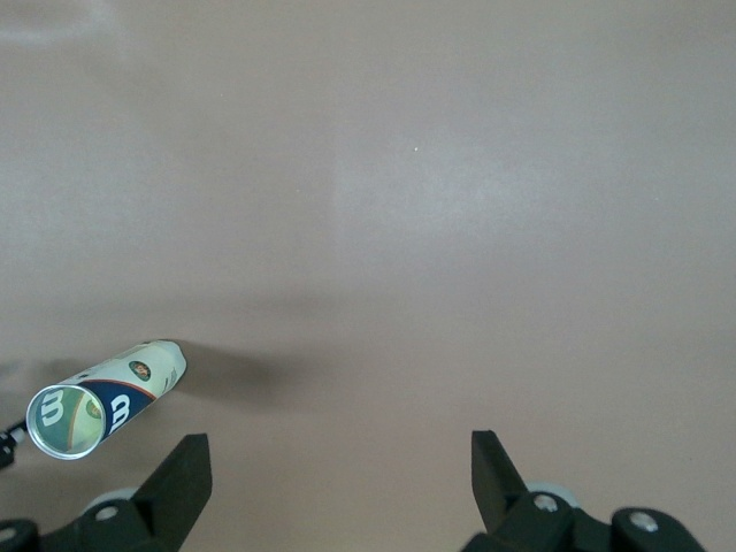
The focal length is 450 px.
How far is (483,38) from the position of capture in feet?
1.927

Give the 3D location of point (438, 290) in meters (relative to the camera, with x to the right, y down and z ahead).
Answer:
(0.095, 0.018, 0.622)

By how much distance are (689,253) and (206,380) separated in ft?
2.310

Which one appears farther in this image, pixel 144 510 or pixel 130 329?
pixel 130 329

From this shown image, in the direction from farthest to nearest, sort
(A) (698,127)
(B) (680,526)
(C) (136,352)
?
(A) (698,127) > (C) (136,352) > (B) (680,526)

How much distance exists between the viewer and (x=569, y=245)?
0.614 metres

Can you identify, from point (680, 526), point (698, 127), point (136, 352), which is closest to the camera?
point (680, 526)

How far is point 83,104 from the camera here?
0.600m

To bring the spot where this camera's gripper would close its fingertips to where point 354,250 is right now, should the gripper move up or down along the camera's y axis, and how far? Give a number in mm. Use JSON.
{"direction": "up", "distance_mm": 98}

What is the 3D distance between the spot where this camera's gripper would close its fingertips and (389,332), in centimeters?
46.7

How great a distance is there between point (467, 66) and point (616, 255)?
13.04 inches

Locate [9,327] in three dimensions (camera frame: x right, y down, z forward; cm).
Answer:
(-51.7, 7.1, 63.1)

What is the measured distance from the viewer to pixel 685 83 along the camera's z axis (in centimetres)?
59.0

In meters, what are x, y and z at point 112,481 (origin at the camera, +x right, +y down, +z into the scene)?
(-0.384, 0.302, 0.654)

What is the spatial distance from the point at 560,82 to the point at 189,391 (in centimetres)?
67.2

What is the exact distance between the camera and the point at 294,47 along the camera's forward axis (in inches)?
23.29

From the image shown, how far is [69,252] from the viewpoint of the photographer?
0.620 m

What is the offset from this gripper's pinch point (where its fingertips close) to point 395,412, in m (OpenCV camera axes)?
(0.046, 0.134, 0.476)

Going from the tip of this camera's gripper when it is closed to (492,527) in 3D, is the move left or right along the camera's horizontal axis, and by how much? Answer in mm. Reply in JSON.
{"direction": "right", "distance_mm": 44}

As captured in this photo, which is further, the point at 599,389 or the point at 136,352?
the point at 599,389

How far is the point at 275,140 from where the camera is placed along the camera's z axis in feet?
1.981

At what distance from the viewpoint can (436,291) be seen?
62.2cm

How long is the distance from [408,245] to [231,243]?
24.6 centimetres

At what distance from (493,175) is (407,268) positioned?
0.173 metres

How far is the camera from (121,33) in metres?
0.592

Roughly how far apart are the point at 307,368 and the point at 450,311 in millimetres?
218

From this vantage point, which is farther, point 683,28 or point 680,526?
point 683,28
